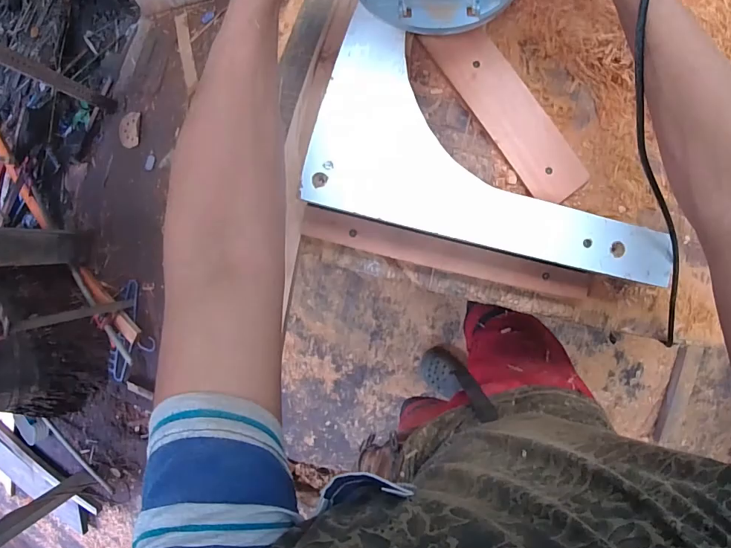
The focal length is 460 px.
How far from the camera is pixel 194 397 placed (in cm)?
22.3

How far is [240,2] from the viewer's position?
0.29 m

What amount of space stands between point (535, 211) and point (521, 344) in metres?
0.34

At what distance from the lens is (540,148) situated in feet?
1.38

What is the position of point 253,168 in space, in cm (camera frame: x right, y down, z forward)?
(-7.5, -6.6, 28.9)

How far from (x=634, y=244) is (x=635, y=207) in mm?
78

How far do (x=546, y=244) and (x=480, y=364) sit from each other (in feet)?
1.20

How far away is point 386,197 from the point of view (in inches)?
15.75

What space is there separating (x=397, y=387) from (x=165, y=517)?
1.21m

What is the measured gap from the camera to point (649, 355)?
124.4 cm

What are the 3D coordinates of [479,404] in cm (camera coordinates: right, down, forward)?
(14.2, 17.4, 57.2)

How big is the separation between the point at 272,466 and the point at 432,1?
0.39 meters

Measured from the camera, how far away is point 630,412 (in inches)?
49.90

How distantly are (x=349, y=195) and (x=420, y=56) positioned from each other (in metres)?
0.18

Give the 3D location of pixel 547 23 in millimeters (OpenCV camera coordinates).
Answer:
(187, -272, 414)

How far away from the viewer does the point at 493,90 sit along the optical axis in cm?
42.5

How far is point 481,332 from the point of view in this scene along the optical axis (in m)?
0.75

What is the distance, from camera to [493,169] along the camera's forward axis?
442 mm
